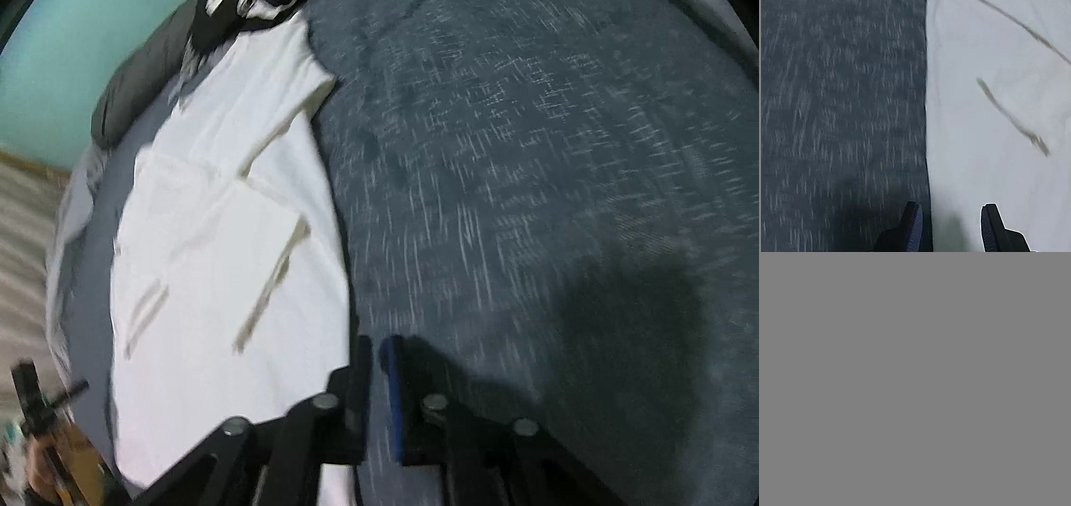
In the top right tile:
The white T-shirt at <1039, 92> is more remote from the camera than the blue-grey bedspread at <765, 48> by 5 cm.
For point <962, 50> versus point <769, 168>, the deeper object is point <962, 50>.
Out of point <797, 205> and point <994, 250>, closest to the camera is point <994, 250>.
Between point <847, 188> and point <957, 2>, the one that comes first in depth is point <847, 188>.
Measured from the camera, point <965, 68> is 23 cm away.
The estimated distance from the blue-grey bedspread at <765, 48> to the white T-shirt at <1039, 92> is 27 cm.
